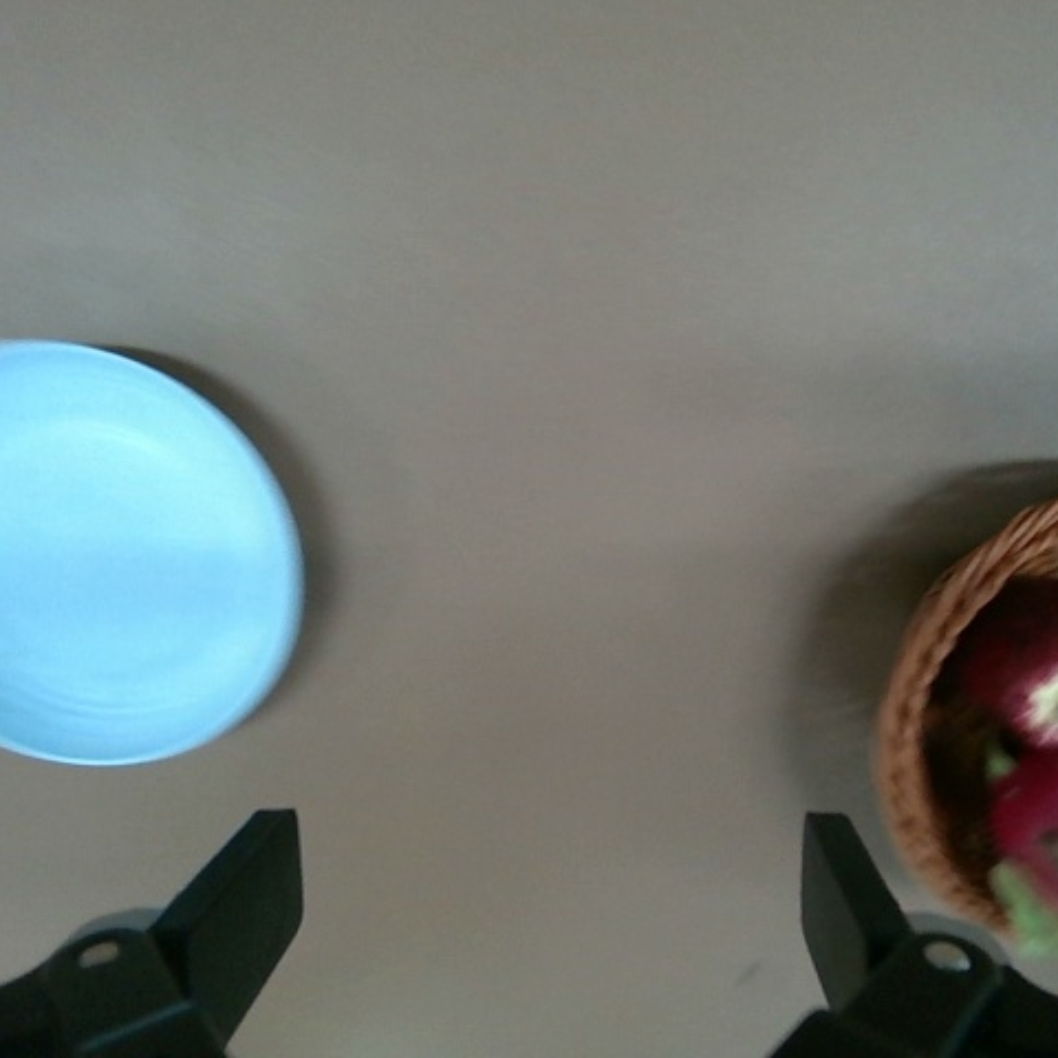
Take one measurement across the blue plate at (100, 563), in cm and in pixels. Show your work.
True span ≈ 19.4 cm
Edges: (96, 351), (96, 763)
Apparent span = 763 − 351 = 412 px
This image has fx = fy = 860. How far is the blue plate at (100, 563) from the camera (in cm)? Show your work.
Depth = focal length × true span ÷ apparent span = 860 × 19.4 ÷ 412 = 40.5 cm
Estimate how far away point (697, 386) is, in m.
0.403
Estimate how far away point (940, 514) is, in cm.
42.6
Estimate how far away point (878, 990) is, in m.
0.098
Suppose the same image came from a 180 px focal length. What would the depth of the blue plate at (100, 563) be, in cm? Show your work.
Depth = focal length × true span ÷ apparent span = 180 × 19.4 ÷ 412 = 8.5 cm
